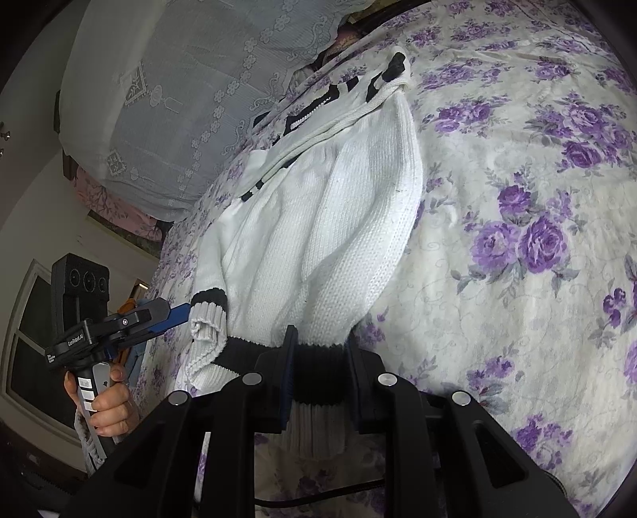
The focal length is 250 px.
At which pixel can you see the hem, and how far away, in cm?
(319, 355), 10.4 cm

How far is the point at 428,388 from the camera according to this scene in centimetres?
7.6

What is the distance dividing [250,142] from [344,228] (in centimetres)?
63.9

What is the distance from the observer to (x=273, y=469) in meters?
0.099

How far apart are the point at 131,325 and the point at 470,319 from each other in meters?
0.209

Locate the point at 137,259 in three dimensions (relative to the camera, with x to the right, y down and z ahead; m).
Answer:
(-1.483, -0.097, 1.583)

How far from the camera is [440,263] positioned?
93mm

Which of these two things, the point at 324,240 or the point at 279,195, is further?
the point at 279,195

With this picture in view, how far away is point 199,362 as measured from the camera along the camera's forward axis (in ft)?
0.559

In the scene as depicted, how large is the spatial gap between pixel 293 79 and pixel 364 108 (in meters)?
0.492

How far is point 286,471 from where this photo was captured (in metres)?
0.095

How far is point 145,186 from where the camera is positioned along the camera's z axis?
0.917m

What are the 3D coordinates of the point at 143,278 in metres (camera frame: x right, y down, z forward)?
(-1.442, 0.059, 1.621)

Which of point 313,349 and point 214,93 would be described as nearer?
point 313,349

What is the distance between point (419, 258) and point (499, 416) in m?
0.073

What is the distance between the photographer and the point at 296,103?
43.3 centimetres

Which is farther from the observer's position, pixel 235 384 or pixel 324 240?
pixel 324 240

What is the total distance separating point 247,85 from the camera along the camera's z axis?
0.564 m
